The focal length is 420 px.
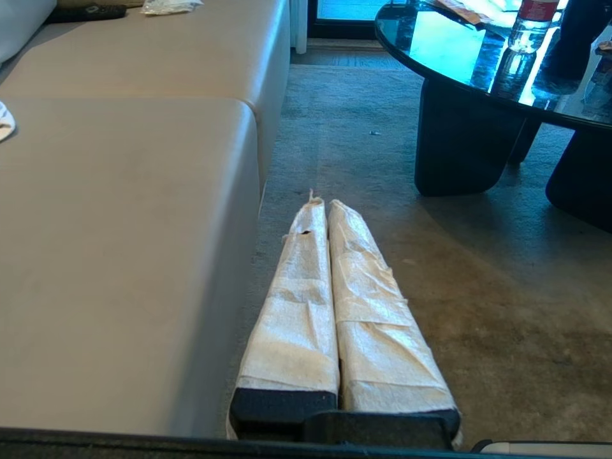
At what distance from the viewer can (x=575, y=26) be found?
0.894 meters

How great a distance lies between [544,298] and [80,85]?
108.5 cm

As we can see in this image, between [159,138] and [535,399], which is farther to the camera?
[535,399]

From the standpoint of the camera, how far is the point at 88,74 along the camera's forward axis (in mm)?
795

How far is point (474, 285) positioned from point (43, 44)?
1.137 metres

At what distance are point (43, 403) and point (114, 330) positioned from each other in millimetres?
77

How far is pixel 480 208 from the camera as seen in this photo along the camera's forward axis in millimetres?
1192

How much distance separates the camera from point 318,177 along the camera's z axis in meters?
1.285

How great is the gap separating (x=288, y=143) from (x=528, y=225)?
778 millimetres

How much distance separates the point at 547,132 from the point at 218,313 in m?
1.474

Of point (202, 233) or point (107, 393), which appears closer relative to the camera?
point (107, 393)

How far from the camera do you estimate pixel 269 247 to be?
105.6cm

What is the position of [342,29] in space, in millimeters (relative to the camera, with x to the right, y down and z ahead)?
(185, -1045, 2168)

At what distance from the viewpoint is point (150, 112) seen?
674 mm

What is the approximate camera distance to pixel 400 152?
1.398 m

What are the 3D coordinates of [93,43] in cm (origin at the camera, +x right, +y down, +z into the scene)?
(-48.0, -42.0, 90.3)

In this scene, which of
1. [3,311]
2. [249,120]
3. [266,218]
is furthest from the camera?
[266,218]

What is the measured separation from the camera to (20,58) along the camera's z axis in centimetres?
85.6

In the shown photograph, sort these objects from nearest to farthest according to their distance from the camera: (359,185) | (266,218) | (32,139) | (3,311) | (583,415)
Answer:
(3,311)
(32,139)
(583,415)
(266,218)
(359,185)

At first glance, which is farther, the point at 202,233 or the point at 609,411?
the point at 609,411

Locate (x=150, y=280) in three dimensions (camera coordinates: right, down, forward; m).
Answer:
(-0.158, 0.052, 0.407)

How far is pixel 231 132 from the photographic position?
646 mm

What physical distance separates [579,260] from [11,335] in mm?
1179
